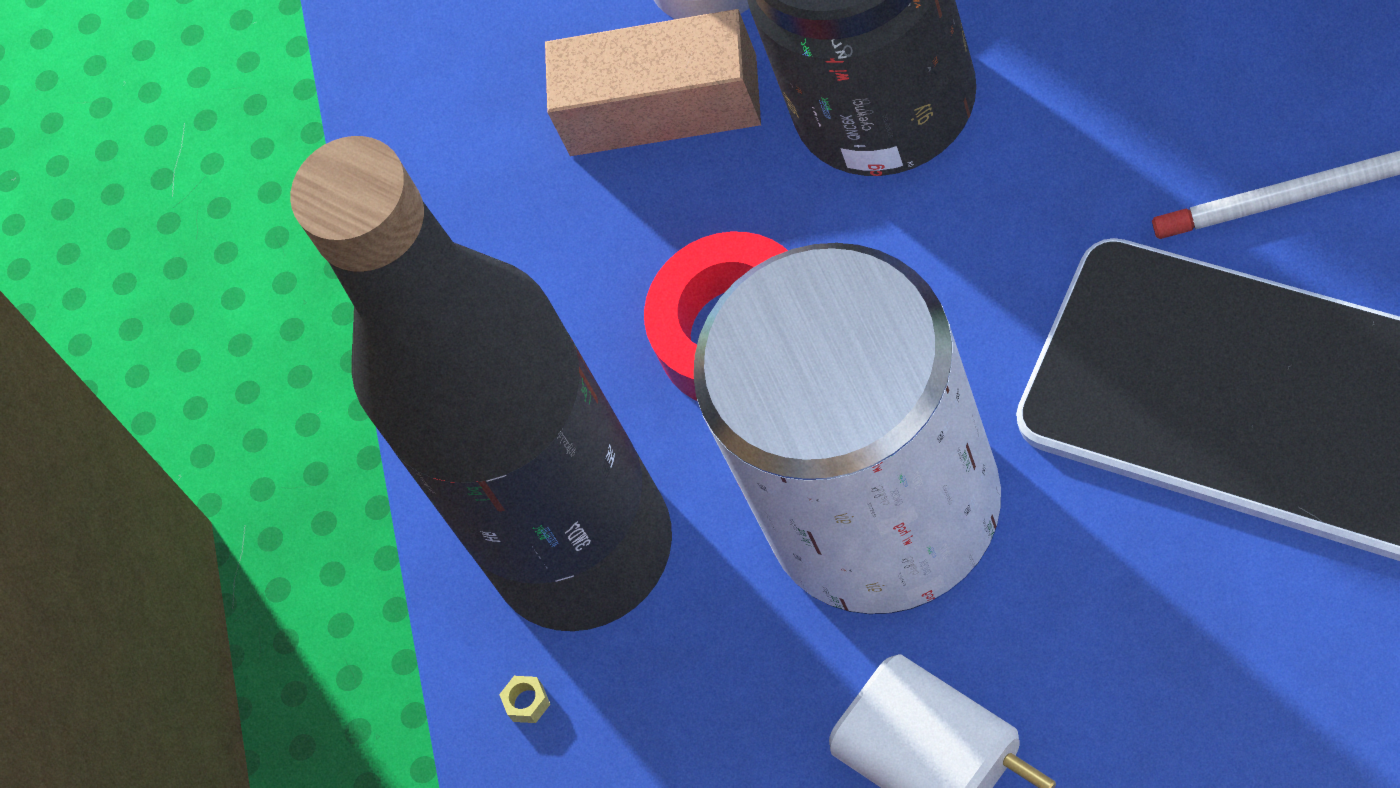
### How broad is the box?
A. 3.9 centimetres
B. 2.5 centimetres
A.

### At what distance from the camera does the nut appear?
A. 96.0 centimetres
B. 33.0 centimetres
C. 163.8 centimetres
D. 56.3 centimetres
A.

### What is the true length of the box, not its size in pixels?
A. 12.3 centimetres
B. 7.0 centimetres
B.

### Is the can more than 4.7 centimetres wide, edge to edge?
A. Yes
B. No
A.

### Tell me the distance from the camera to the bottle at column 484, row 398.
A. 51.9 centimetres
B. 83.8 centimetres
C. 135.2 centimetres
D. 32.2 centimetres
B.

